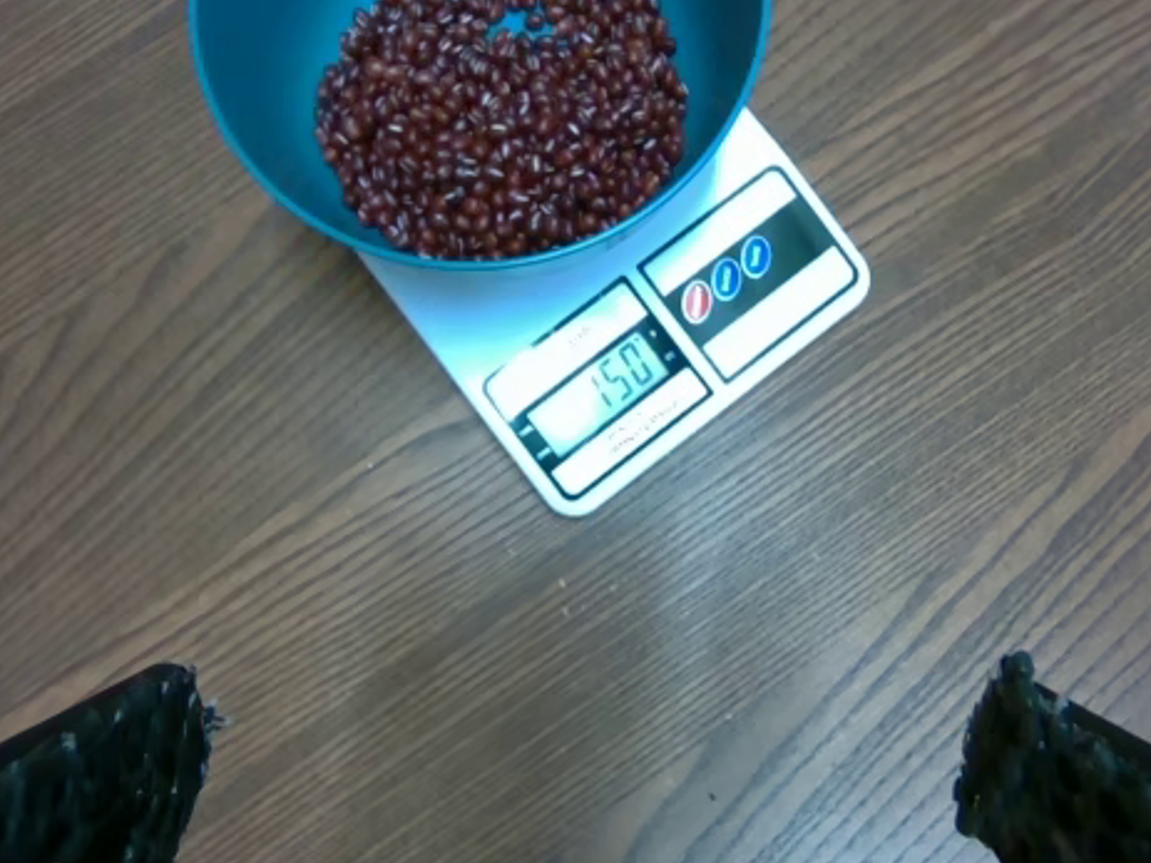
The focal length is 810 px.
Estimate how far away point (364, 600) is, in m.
0.309
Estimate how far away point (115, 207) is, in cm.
33.0
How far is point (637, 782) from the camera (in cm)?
30.1
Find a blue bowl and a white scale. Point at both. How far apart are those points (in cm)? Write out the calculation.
Blue bowl: pixel (267, 23), depth ~ 25.7 cm
White scale: pixel (605, 346), depth ~ 30.1 cm
Gap in the image plane ~ 14.7 cm
Depth gap = 30.1 - 25.7 = 4.4 cm
Distance = sqrt(gap in the image plane**2 + depth gap**2) = sqrt(14.7**2 + 4.4**2) = 15.3 cm
